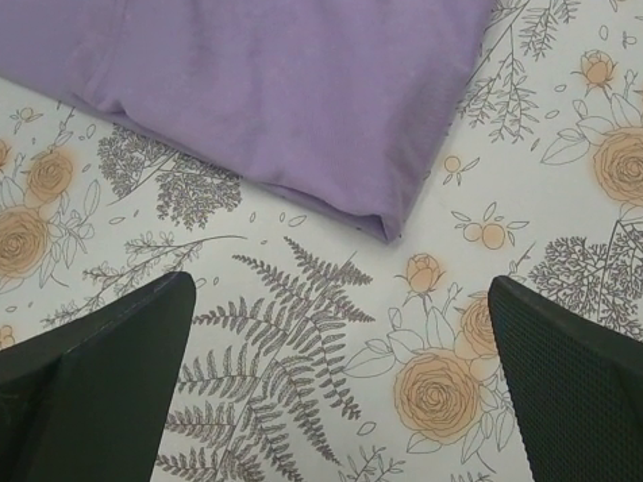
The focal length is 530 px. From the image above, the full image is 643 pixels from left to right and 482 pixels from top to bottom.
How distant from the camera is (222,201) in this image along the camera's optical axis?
28.0 cm

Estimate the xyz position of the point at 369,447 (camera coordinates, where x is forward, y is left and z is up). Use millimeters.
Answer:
(245, -22, -94)

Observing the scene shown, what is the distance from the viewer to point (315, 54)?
0.269 meters

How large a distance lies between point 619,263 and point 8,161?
329mm

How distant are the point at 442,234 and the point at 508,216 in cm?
3.3

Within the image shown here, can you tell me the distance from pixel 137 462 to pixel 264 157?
0.174 m

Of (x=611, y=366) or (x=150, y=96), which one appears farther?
(x=150, y=96)

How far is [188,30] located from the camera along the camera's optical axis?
270 mm

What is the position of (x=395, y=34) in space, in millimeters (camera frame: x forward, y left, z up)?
(254, -36, 101)

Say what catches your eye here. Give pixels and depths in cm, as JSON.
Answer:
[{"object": "soft purple cloth shirt", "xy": [258, 15], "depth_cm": 27.9}]

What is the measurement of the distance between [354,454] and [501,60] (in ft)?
0.691

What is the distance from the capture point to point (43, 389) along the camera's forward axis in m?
0.080

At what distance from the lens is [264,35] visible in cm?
27.7

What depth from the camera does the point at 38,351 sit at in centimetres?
9.1

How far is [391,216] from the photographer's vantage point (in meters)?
0.235

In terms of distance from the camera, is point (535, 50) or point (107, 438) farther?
point (535, 50)

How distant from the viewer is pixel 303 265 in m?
0.267

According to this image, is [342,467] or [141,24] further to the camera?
[141,24]
